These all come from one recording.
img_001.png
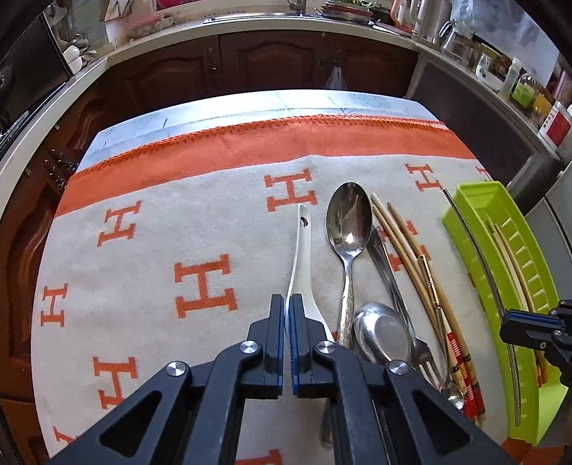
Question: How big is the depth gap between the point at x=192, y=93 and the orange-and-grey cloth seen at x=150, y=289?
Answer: about 0.457 meters

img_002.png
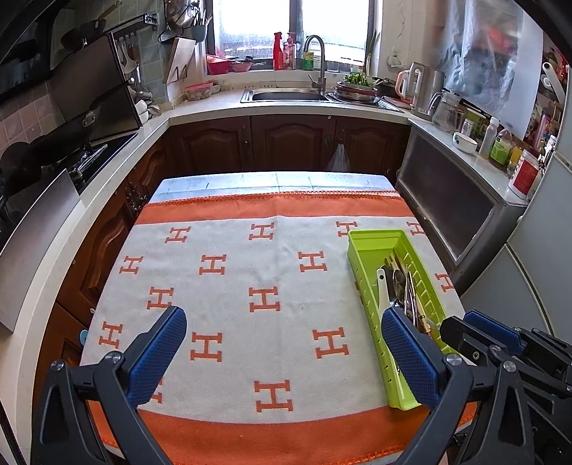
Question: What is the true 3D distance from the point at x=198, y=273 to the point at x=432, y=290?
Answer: about 0.391 meters

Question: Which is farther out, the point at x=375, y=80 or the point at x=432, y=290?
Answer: the point at x=375, y=80

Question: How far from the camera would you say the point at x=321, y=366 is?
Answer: about 0.271 meters

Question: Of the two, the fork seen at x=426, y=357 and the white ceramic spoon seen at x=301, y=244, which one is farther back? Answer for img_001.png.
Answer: the white ceramic spoon

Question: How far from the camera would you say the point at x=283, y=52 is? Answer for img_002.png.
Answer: about 1.114 meters

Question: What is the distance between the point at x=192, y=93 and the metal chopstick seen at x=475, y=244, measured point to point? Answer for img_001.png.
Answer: about 0.804 meters

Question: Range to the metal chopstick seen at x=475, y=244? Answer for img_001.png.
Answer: about 0.168 meters

